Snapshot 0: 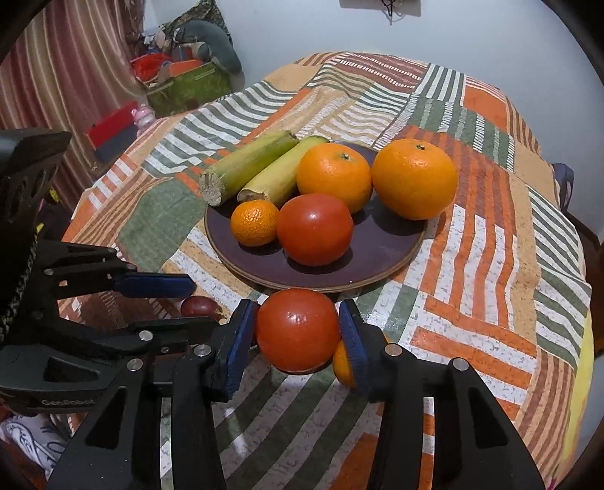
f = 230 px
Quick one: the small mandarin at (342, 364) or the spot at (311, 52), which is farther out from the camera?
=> The spot at (311, 52) is farther.
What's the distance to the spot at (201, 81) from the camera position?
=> That's 109.0 cm.
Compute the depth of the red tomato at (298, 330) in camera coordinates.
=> Roughly 10.5 cm from the viewpoint.
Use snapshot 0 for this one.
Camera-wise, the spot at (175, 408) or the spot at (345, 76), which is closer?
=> The spot at (175, 408), it seems.
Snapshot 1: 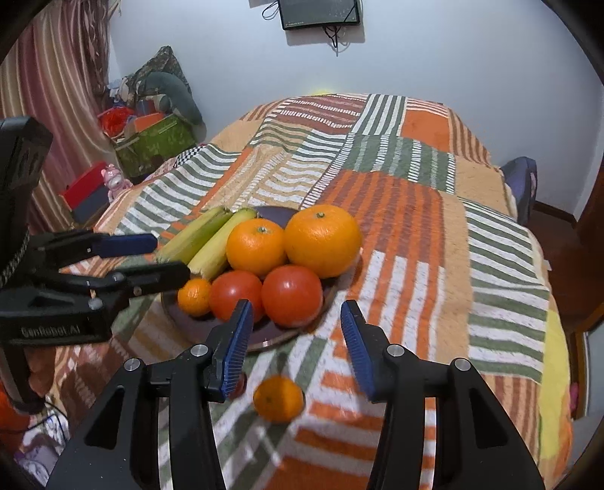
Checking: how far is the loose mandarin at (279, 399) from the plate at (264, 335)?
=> Looks like 5.7 cm.
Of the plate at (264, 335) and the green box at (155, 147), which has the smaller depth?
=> It's the plate.
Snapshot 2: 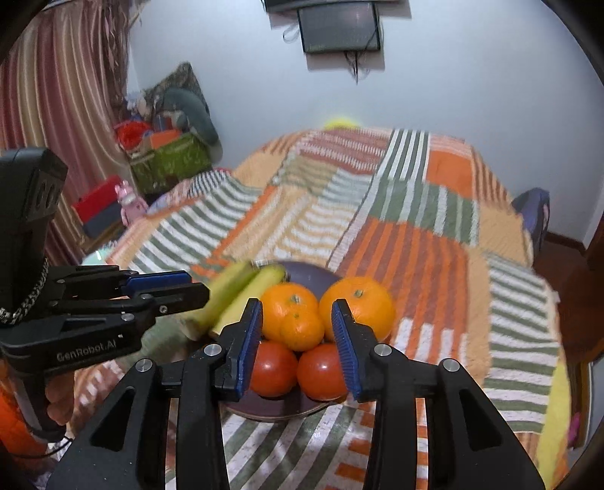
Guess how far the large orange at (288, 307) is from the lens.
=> Its depth is about 20.1 cm.
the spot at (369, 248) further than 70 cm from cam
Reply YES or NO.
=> NO
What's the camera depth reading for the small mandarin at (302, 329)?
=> The camera is 16.7 cm from the small mandarin at (302, 329).
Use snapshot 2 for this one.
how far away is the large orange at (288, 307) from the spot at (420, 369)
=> approx 14.4 cm
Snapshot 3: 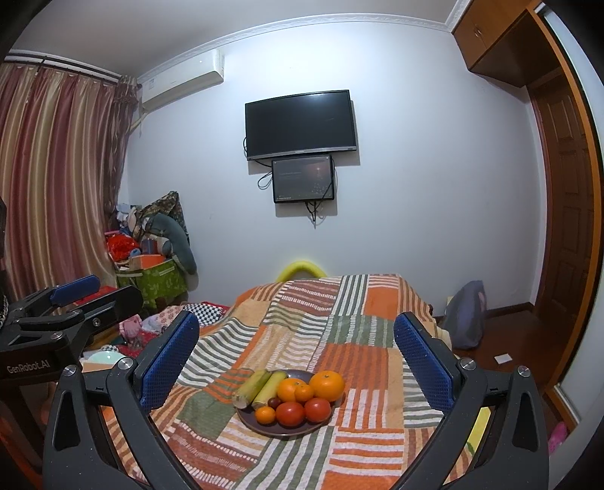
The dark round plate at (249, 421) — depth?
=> Somewhere near 32.5 cm.
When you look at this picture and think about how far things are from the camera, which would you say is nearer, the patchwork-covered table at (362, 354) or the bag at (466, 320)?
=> The patchwork-covered table is the nearer one.
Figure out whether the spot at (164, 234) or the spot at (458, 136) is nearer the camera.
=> Pretty sure it's the spot at (458, 136).
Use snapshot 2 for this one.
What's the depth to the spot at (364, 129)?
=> 55.3 cm.
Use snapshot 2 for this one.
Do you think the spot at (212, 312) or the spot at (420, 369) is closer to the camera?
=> Pretty sure it's the spot at (420, 369).
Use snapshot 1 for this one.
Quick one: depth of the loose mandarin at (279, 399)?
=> That's 12.9 cm.
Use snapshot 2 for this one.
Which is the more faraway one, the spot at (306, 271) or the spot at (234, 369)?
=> The spot at (306, 271), it's more distant.
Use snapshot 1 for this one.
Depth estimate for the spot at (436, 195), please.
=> Looks like 28.5 cm.
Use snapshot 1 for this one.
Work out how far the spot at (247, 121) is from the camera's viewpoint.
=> The spot at (247, 121) sits about 50.1 cm away.
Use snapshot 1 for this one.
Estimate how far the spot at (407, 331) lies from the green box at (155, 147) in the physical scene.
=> About 157.3 cm apart.
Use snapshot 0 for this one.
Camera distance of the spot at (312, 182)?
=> Maybe 16.8 cm.
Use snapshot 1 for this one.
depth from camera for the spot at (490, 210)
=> The spot at (490, 210) sits about 27.0 cm away.
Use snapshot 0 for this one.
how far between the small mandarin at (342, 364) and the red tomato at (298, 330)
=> ~2.9 cm
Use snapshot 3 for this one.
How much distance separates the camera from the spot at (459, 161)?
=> About 123.1 cm.
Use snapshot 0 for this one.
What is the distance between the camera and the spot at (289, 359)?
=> Around 10.5 cm.
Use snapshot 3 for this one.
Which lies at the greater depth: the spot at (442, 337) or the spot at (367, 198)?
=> The spot at (367, 198) is deeper.
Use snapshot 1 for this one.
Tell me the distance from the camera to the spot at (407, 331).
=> Roughly 17.3 cm from the viewpoint.
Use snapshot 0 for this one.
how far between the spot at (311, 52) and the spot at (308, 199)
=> That's roughly 137.7 cm.
